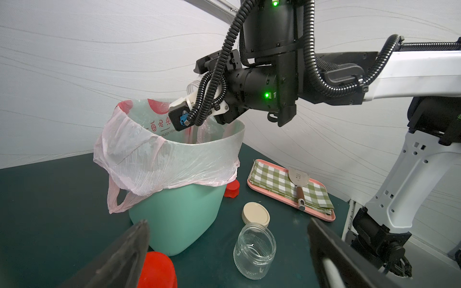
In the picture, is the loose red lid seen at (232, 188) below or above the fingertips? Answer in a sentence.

The loose red lid seen at (232, 188) appears above the fingertips in the picture.

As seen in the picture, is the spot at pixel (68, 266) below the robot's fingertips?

Yes.

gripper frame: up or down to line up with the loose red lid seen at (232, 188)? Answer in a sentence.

Move down.

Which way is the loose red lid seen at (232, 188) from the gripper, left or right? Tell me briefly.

Confirmed: right.

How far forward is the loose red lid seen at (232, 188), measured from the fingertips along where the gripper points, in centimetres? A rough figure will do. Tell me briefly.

32 centimetres.

